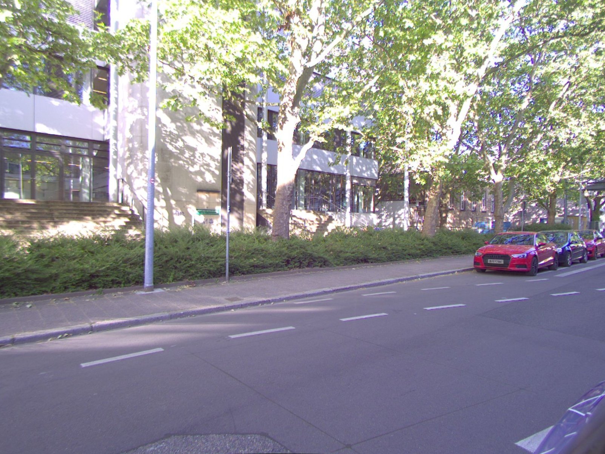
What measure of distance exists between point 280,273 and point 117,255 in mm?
4260

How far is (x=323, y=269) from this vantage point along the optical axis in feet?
38.4

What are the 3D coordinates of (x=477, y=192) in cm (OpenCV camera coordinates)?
(2174, -416, 4848)

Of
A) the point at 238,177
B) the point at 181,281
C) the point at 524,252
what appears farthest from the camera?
the point at 238,177

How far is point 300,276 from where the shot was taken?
10287mm

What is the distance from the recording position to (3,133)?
1973 centimetres

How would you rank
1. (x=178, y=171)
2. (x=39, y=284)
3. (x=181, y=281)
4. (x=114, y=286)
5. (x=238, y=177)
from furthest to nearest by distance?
(x=238, y=177) → (x=178, y=171) → (x=181, y=281) → (x=114, y=286) → (x=39, y=284)

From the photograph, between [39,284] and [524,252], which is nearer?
[39,284]

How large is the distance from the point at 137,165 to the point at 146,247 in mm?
9702

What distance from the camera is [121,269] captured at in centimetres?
777

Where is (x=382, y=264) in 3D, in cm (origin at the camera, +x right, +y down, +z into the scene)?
(283, 129, 1363)

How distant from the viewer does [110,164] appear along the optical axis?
15.6 meters

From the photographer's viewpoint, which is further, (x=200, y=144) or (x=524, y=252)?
(x=200, y=144)

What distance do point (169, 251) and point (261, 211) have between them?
39.2 ft

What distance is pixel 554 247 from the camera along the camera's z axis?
14.0 meters

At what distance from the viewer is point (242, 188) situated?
1919 cm

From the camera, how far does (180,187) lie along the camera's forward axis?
1682 centimetres

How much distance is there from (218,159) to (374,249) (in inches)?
346

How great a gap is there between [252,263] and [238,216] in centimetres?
940

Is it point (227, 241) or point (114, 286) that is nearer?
point (114, 286)

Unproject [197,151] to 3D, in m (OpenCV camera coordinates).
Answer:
(-4.96, -3.42, 17.40)

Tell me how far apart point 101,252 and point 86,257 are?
1.83 feet

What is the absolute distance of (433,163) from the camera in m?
17.0
